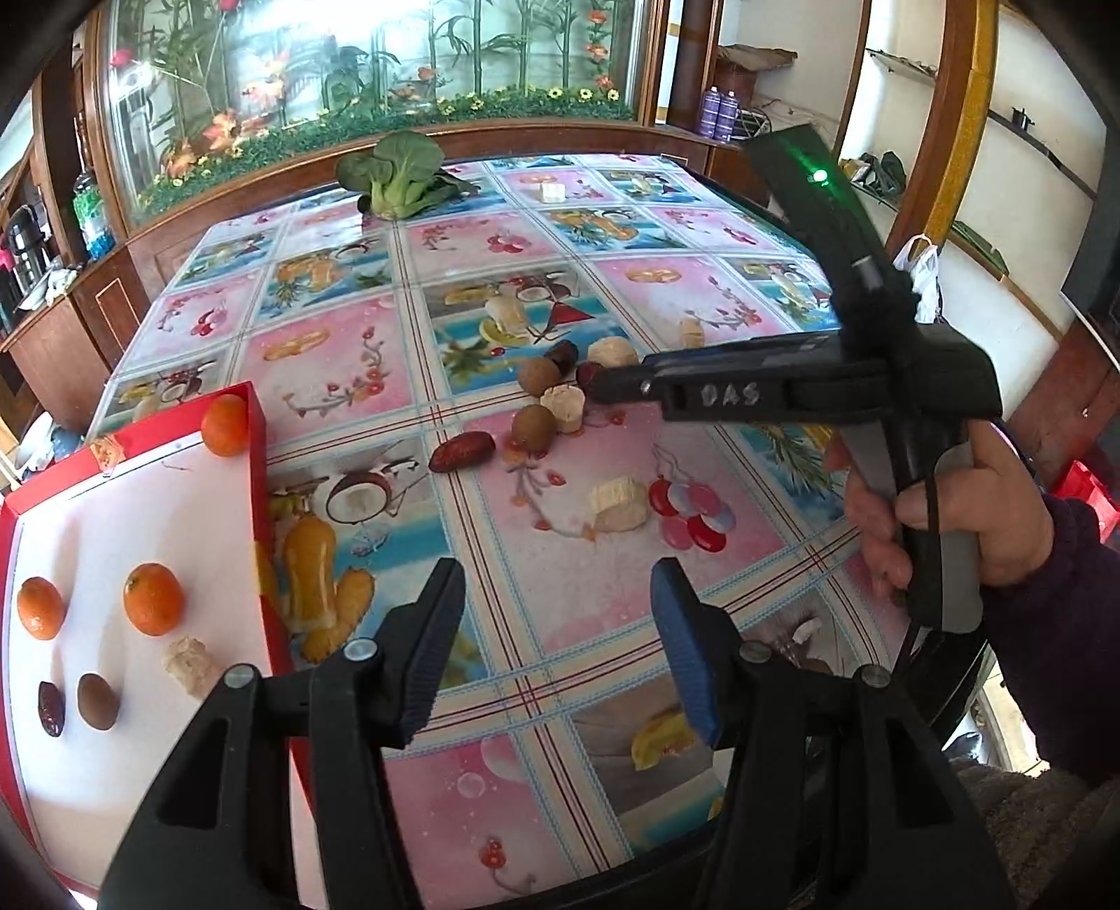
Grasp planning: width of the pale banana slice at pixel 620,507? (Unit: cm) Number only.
2.3
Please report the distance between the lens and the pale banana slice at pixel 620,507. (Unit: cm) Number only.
17.4
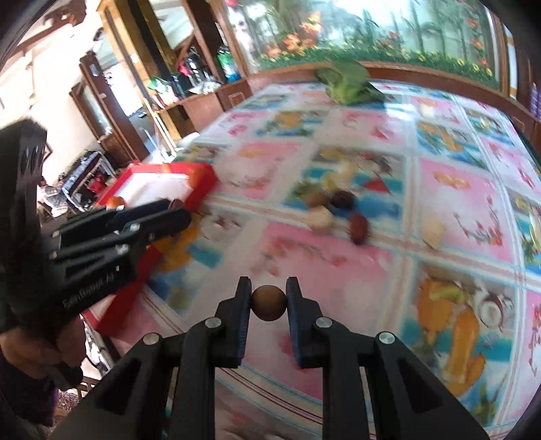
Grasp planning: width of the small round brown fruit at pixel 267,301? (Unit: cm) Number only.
2.0
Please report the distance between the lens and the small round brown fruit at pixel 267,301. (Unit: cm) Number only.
10.7
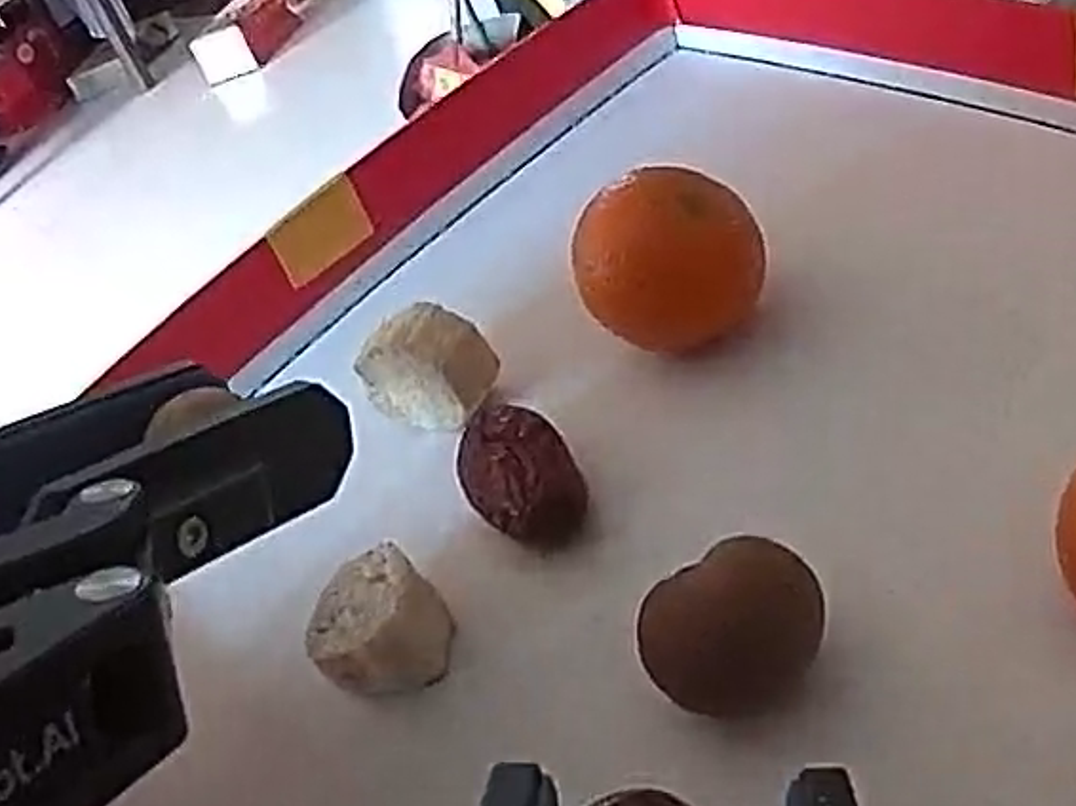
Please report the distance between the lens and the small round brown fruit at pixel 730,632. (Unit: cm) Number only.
15.5
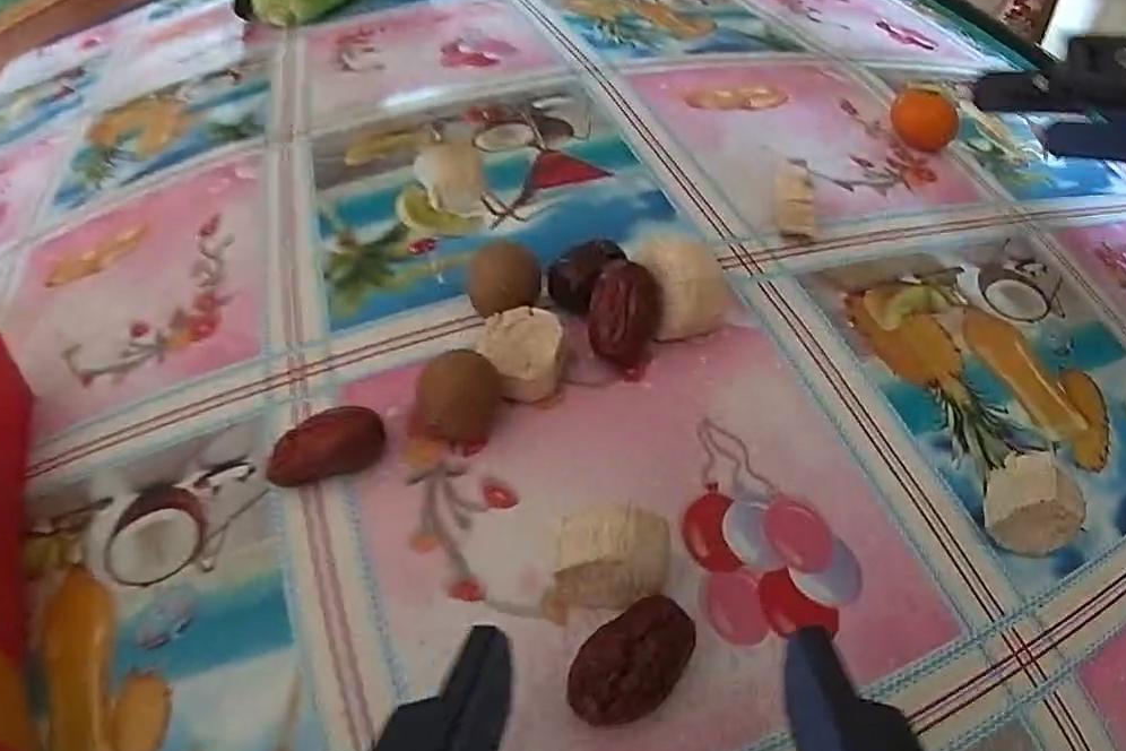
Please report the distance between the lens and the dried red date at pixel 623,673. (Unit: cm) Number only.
13.1
